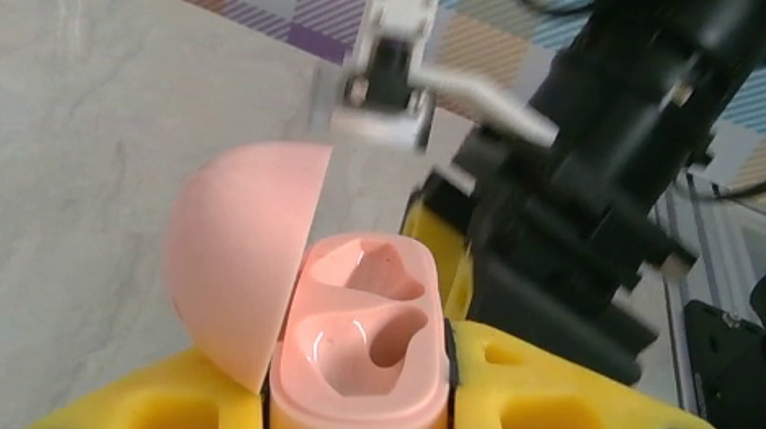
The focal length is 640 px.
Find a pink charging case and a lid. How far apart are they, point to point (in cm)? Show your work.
Pink charging case: at (342, 315), depth ≈ 7.8 cm
Lid: at (244, 211), depth ≈ 7.0 cm
Offset across the image ≈ 1.7 cm
Depth offset = 7.8 − 7.0 = 0.8 cm
Straight-line distance = √(offset across the image² + depth offset²) = √(1.7² + 0.8²) = 1.9 cm
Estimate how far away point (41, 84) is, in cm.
53.7
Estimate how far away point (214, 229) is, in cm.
6.9
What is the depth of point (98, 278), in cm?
40.6
